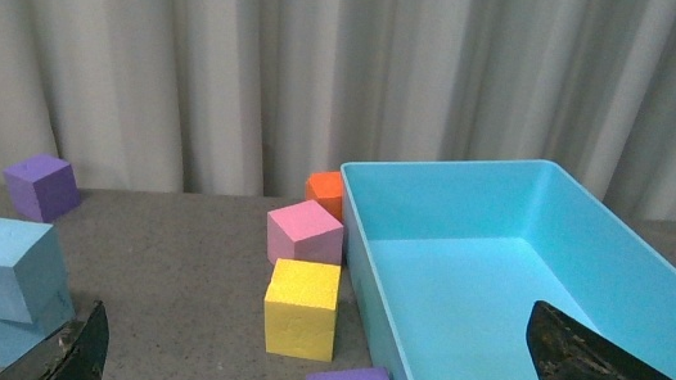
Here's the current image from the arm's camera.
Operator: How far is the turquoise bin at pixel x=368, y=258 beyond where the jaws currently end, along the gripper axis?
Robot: 256 mm.
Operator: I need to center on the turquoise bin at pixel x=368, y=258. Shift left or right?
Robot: Right.
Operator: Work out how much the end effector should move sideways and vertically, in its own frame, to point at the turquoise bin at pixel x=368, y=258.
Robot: Right 73 mm; down 176 mm.
